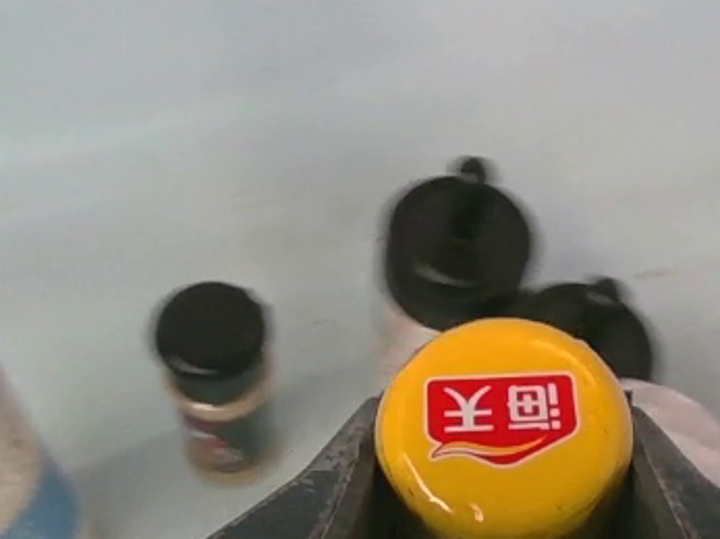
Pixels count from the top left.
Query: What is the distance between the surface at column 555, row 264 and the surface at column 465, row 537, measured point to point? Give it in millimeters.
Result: Close to 384 mm.
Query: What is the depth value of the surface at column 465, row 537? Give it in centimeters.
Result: Roughly 10.7 cm.
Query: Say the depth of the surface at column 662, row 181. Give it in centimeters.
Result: About 51.6 cm from the camera.
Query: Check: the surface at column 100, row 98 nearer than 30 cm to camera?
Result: no
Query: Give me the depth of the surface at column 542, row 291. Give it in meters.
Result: That's 0.334 m.
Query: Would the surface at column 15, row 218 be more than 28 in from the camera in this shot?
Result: no
